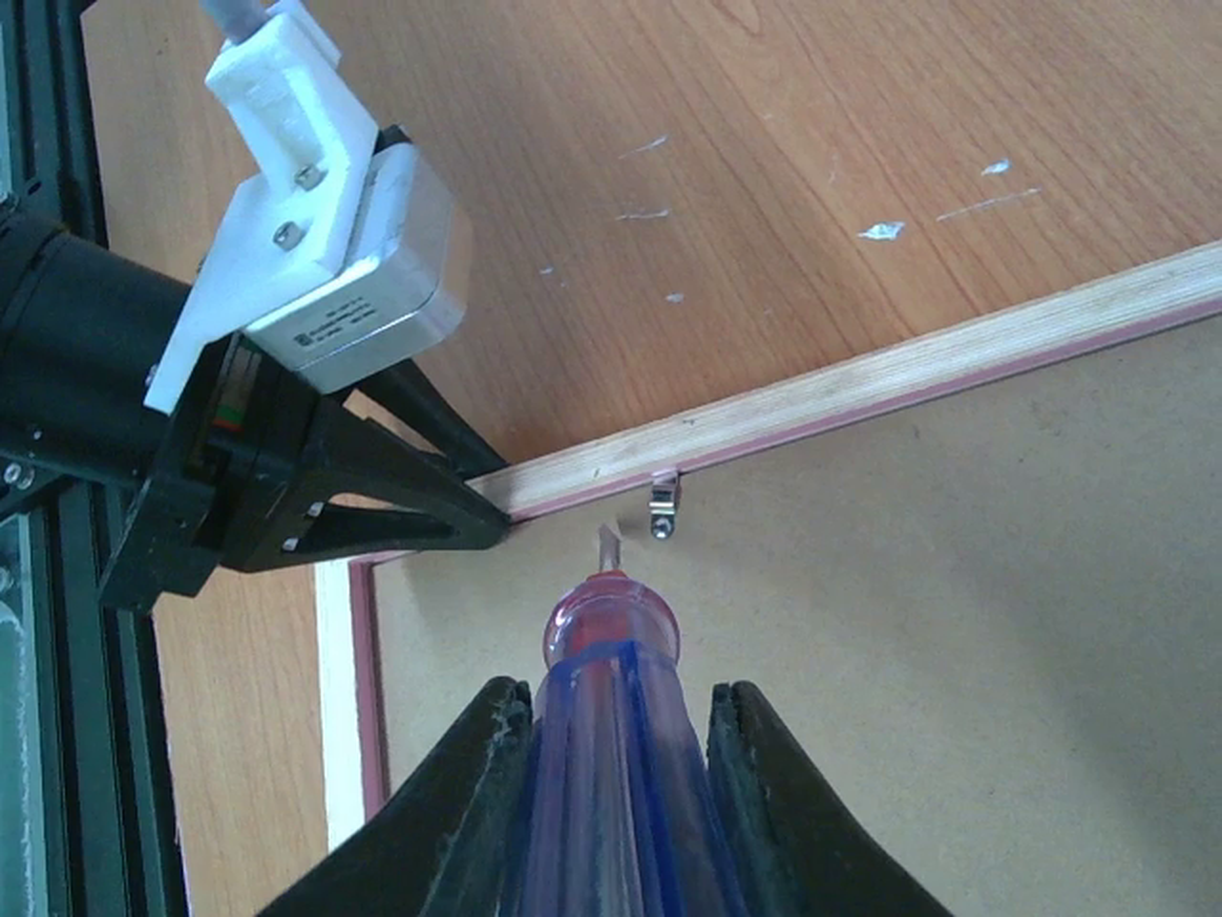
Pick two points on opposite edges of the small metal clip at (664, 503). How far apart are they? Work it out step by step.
True size: about 2.0 cm
Endpoints: (664, 476), (664, 539)
Size in pixels = 539 - 476 = 63 px
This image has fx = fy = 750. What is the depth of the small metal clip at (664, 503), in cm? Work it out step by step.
Depth = focal length * true size / size in pixels = 750 * 2.0 / 63 = 23.8 cm
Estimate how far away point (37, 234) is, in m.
0.17
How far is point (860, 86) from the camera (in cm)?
25.7
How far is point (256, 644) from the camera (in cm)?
28.6
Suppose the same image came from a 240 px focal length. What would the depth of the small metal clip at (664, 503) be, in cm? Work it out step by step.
Depth = focal length * true size / size in pixels = 240 * 2.0 / 63 = 7.6 cm
